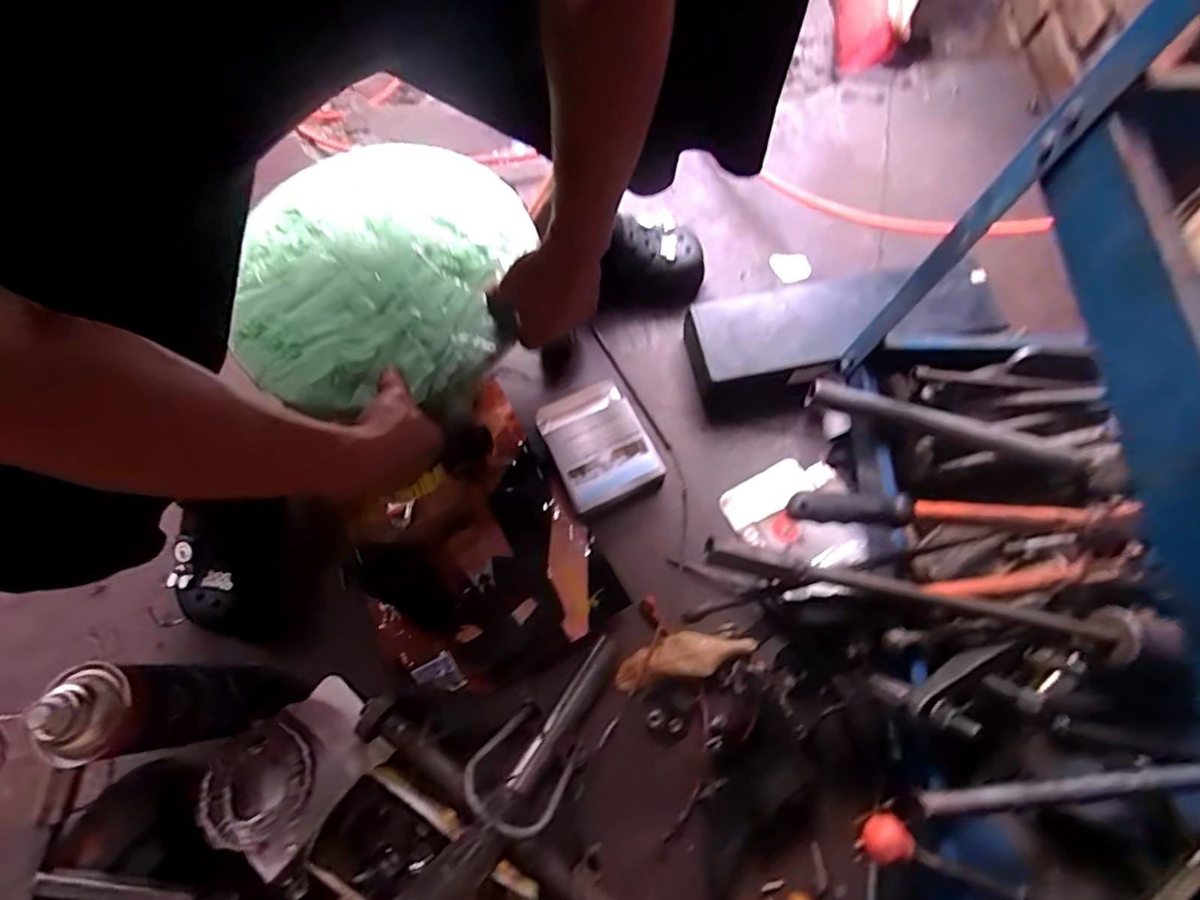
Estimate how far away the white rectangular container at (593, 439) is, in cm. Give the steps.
Edge pixels: (574, 391), (625, 499)
Real span ≈ 13.7 cm
Apparent span = √((625 - 574)² + (499 - 391)²) = 119 px
Focal length ≈ 580 px
Distance = focal length × real span / apparent span = 580 × 13.7 / 119 = 66.8 cm
